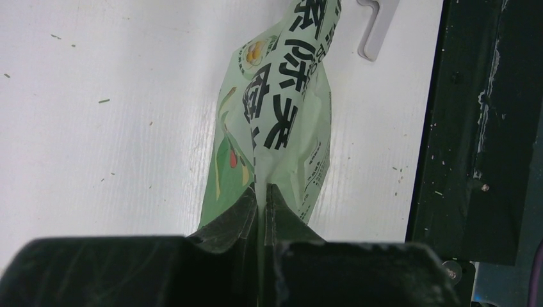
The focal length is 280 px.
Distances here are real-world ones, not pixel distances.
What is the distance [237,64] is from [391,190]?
0.221 meters

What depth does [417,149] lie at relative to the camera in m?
0.316

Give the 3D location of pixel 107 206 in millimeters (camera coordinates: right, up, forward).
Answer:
(-174, -52, 286)

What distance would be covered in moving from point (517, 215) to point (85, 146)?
492 millimetres

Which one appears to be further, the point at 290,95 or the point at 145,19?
the point at 145,19

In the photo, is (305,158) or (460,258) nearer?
(305,158)

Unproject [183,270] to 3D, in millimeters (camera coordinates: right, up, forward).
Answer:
(-12, -15, 36)

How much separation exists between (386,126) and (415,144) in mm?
41

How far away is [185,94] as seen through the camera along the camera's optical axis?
289 mm

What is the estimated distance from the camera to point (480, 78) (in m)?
0.319

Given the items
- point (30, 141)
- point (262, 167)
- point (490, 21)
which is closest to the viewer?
point (262, 167)

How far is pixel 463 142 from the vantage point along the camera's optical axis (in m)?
0.320

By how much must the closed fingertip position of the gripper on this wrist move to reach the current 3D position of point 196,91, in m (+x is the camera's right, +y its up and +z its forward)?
(-0.077, 0.085, 0.141)

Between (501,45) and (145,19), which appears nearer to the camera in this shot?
(145,19)

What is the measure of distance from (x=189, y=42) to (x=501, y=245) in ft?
1.395

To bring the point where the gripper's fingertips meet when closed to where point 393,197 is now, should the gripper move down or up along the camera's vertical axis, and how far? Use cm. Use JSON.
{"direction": "down", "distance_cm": 3.0}

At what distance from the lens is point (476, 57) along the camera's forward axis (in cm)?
31.7

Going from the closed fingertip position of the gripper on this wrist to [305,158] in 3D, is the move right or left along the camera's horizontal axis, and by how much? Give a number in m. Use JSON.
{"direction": "right", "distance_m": 0.023}

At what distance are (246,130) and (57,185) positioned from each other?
24.3 centimetres

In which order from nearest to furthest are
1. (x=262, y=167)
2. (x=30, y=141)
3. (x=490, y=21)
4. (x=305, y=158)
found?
1. (x=262, y=167)
2. (x=305, y=158)
3. (x=30, y=141)
4. (x=490, y=21)

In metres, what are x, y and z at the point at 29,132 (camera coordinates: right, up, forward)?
(-0.247, 0.025, 0.276)

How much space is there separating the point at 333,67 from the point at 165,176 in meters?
0.215

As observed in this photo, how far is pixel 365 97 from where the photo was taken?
308 mm

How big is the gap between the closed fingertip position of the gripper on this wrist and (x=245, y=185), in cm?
1.1

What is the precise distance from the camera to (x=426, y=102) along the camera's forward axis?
31.5cm

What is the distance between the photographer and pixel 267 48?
180 millimetres

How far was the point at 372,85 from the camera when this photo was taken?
1.011 ft
